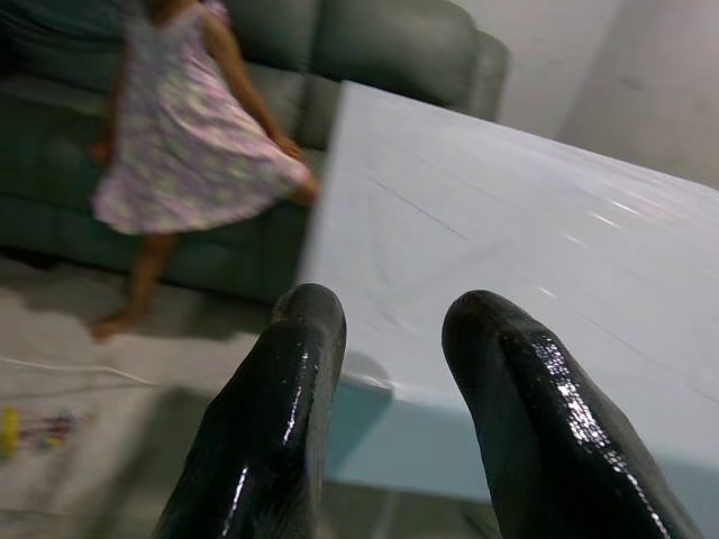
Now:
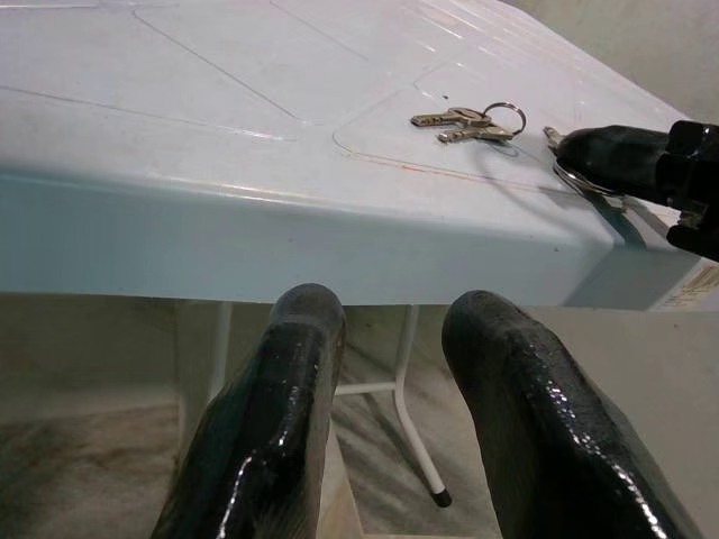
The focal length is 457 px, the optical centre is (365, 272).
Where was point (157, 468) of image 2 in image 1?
out of view
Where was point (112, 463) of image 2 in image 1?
out of view
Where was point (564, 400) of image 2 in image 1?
on the gripper
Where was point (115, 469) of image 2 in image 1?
out of view
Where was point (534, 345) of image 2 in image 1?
on the gripper
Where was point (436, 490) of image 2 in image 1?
out of view
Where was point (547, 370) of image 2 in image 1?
on the gripper
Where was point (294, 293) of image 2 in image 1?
on the gripper
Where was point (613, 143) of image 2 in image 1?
out of view
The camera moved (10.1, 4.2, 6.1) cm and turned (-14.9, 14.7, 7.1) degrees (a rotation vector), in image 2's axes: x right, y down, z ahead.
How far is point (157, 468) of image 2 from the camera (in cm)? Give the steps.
Same point in image 1: out of view, so can't triangulate
Estimated depth: about 81.1 cm
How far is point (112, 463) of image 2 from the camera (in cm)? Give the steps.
Same point in image 1: out of view, so can't triangulate
Estimated depth: about 80.2 cm
